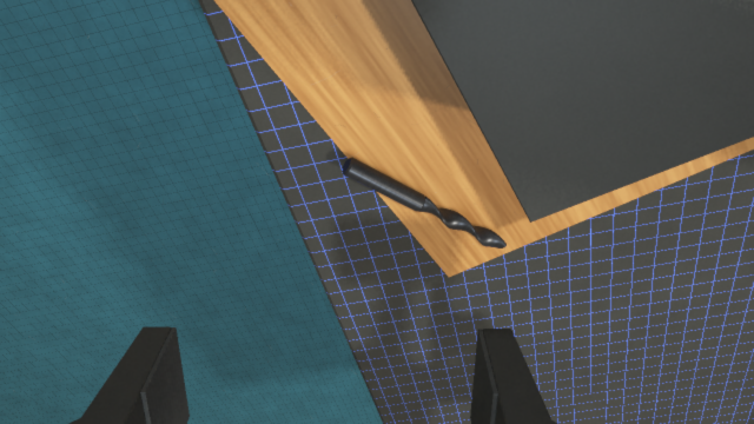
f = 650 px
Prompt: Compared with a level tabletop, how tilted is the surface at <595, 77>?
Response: 0 deg.

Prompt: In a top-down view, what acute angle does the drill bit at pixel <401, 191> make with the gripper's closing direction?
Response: 35 deg.

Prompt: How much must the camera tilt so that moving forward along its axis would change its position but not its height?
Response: 47 deg.

